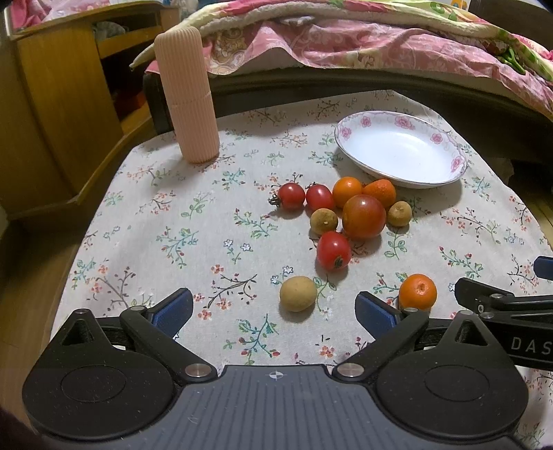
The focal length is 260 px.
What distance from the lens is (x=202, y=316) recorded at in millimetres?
204

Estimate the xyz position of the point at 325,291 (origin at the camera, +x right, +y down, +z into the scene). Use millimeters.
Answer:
(42, 49, 213)

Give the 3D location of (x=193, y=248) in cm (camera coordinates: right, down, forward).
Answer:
(-8.4, 1.5, 25.3)

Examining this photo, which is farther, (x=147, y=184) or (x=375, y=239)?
(x=147, y=184)

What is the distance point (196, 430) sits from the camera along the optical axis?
40 mm

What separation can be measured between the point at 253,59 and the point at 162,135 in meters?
0.21

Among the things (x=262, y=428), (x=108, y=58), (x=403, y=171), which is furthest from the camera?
(x=108, y=58)

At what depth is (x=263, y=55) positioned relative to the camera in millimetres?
342

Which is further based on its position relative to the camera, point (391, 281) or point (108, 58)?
point (108, 58)

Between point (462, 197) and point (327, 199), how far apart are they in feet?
0.62

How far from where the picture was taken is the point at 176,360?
0.06 m

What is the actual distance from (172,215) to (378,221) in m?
0.22

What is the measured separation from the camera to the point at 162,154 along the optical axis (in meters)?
0.38

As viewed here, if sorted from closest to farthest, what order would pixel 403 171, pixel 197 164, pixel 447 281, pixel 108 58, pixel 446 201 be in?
pixel 447 281
pixel 446 201
pixel 403 171
pixel 197 164
pixel 108 58

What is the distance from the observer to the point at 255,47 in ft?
1.07

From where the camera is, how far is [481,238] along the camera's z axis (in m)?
0.23

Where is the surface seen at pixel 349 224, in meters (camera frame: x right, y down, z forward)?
(0.067, -0.009, 0.229)

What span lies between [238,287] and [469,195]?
0.31 metres

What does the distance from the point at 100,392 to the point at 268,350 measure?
0.15 metres

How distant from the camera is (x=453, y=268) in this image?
211 millimetres

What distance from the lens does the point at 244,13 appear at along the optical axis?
31.4 cm

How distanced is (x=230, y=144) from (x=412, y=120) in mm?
295

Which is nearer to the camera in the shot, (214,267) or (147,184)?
(214,267)
